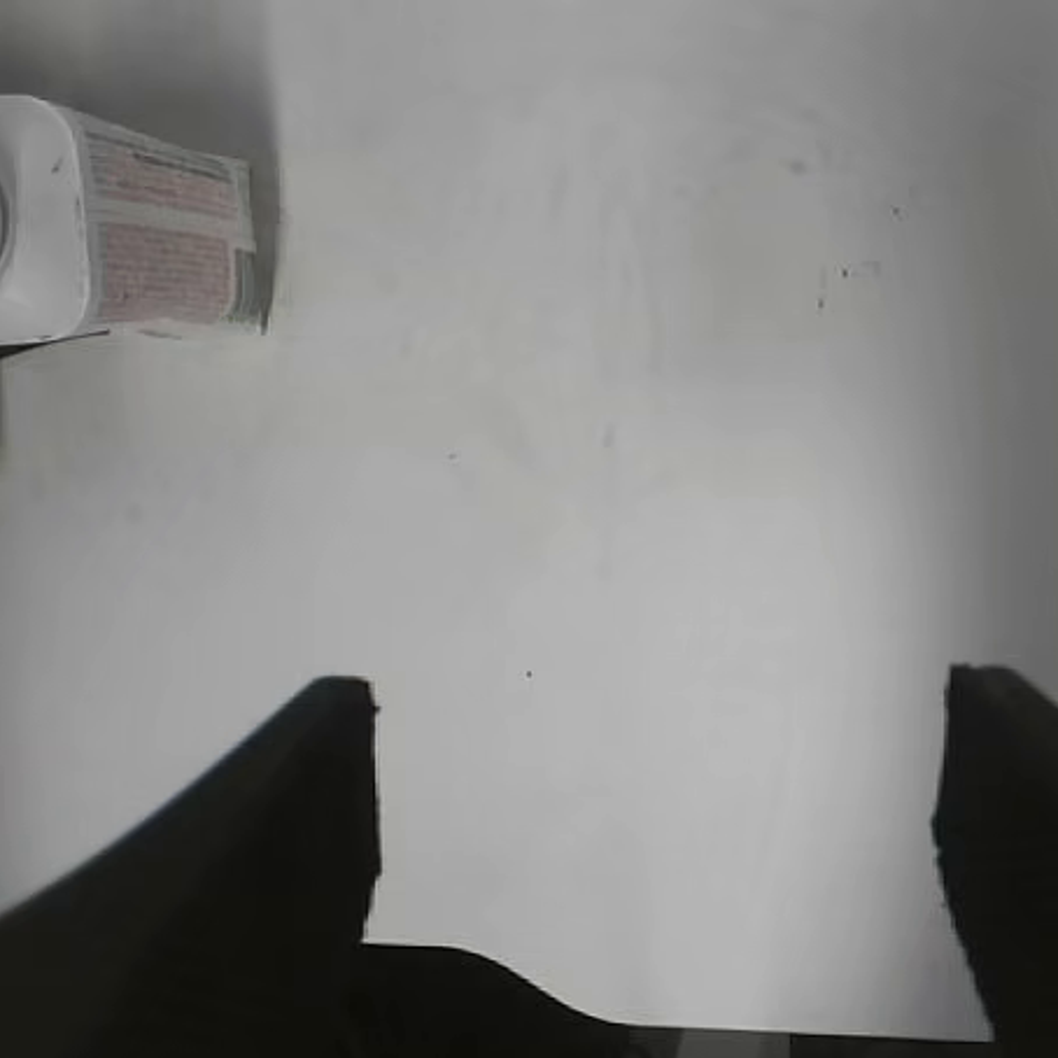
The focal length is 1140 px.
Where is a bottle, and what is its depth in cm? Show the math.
Location: (68, 227)
Edge pixels: (92, 117), (92, 332)
Size in pixels = 332 - 117 = 215 px
Real size ≈ 5.0 cm
Distance from the camera = focal length * real size / size in pixels = 1140 * 5.0 / 215 = 26.5 cm
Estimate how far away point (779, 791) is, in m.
0.353
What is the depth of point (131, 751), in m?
0.384
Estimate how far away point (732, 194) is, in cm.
32.9
